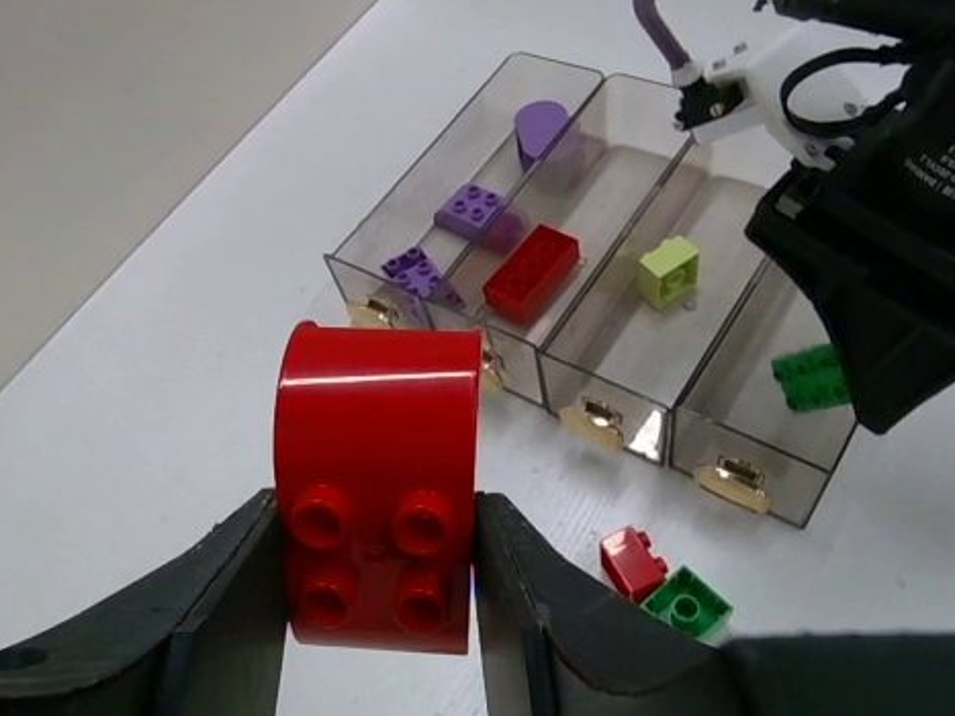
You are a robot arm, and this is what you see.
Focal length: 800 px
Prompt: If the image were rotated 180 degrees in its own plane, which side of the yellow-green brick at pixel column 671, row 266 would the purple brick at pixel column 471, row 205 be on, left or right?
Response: right

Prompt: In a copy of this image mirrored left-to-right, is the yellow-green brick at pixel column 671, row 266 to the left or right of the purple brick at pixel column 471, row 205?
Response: left

